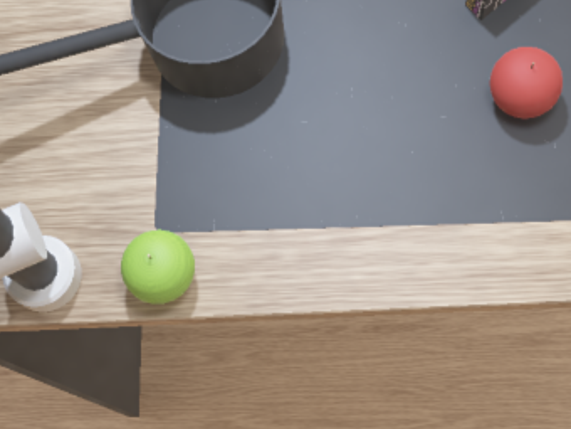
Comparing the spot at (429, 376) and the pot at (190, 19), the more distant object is the spot at (429, 376).
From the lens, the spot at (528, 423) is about 180.9 cm away.
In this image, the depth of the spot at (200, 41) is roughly 110.1 cm.
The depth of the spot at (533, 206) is 100.9 cm.
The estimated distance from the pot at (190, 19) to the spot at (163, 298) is 36.0 cm.
